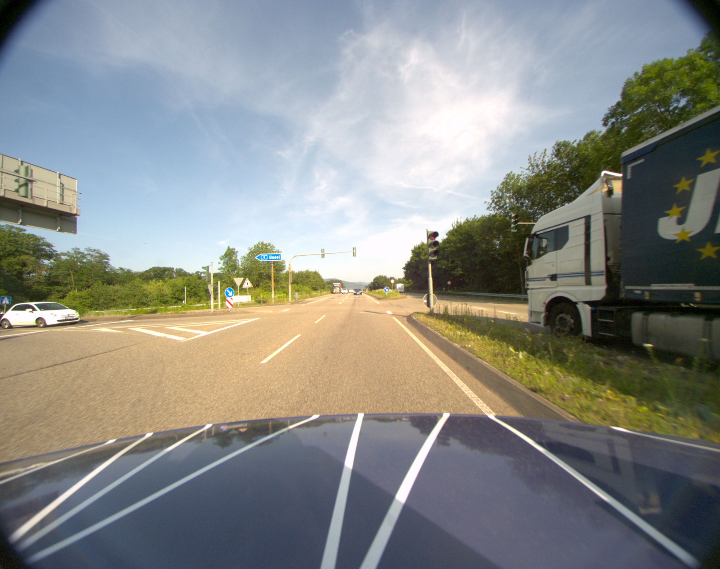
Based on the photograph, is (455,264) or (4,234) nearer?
(455,264)

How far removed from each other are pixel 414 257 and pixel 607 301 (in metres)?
66.9

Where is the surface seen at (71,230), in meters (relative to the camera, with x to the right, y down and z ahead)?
(-17.81, -3.47, 15.51)

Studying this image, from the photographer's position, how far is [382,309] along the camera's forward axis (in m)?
17.6

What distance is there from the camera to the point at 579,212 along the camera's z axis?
601 centimetres

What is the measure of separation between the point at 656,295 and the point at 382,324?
7.68 metres

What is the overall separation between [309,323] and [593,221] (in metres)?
10.5

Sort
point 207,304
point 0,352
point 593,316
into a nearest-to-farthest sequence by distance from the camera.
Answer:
point 593,316 → point 0,352 → point 207,304

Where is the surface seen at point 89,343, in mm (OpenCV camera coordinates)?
(-10092, 2074, 9386)

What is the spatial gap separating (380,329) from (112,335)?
11823mm

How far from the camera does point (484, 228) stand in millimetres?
37191

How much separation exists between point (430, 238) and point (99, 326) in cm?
1935

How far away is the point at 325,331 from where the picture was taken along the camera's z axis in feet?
31.4

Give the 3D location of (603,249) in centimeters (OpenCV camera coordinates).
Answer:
(512, -79, 534)

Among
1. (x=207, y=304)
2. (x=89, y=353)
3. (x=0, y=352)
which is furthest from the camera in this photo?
(x=207, y=304)

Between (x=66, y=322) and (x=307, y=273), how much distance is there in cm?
6326

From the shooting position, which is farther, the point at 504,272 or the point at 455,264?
the point at 455,264

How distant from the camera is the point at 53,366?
21.4ft

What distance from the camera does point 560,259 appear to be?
644 cm

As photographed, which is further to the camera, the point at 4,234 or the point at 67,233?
the point at 4,234

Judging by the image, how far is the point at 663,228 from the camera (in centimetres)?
430

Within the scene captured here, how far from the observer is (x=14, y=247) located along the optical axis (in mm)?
76427

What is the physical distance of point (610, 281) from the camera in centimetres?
556
